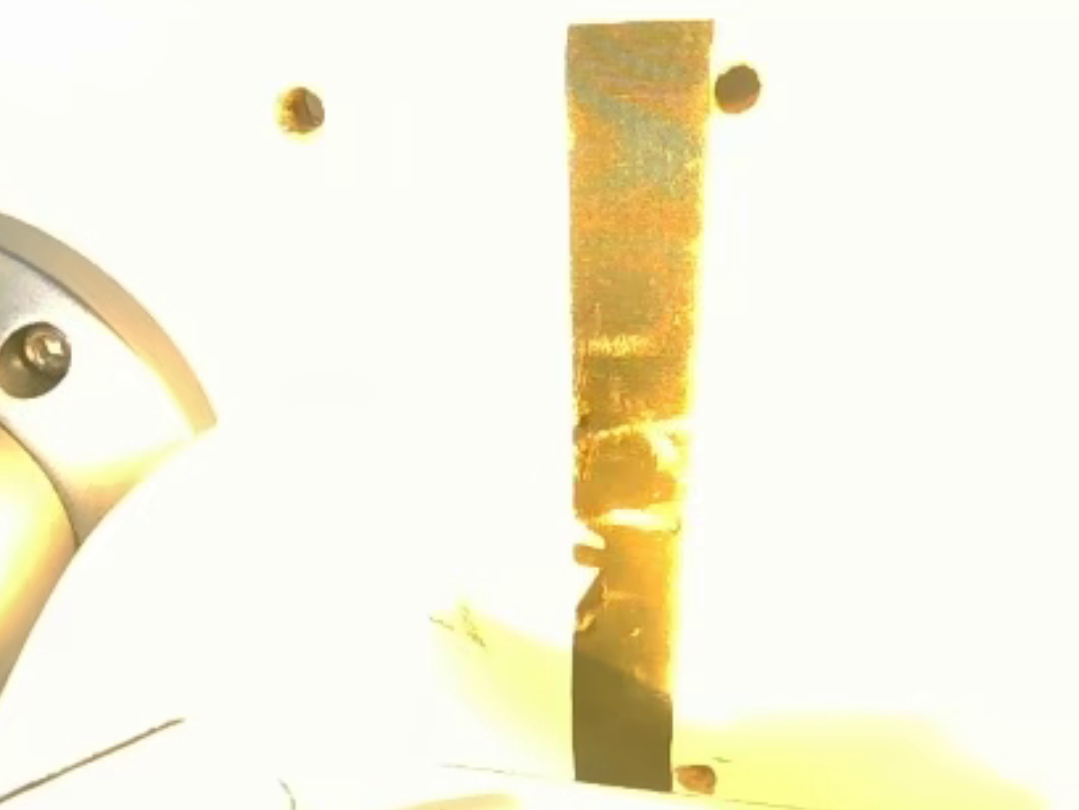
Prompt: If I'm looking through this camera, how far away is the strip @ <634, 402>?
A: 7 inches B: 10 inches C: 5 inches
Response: A: 7 inches

